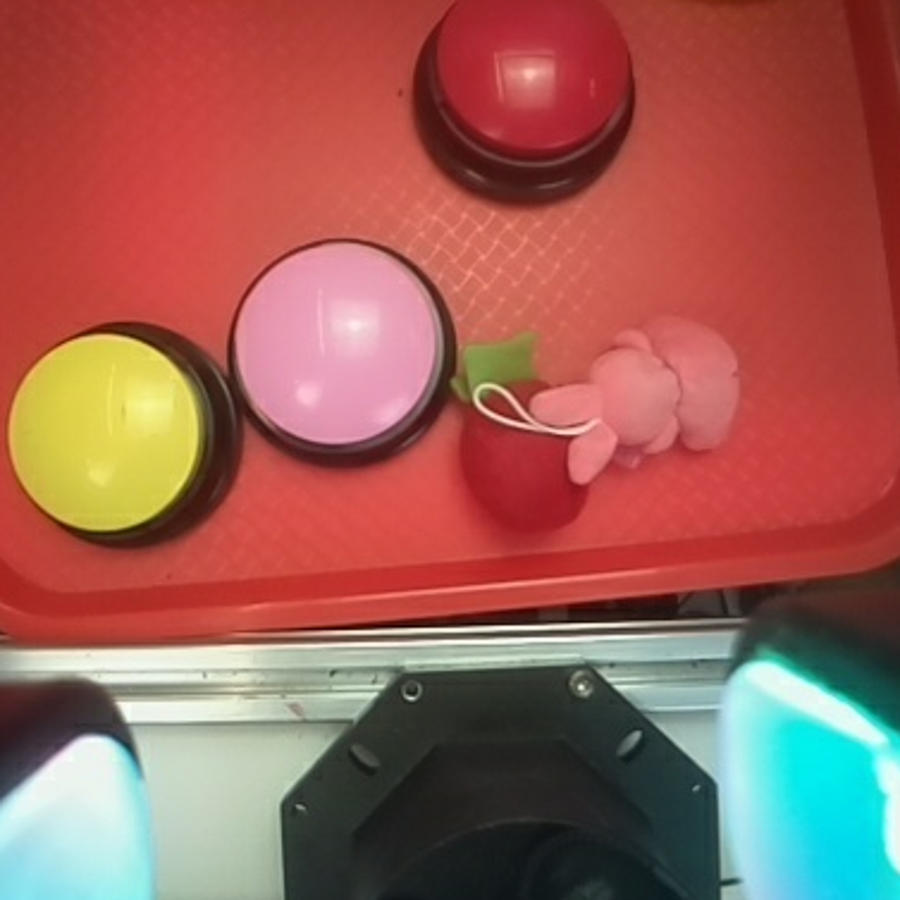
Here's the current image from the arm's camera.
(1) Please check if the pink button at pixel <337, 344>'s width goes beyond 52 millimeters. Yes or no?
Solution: yes
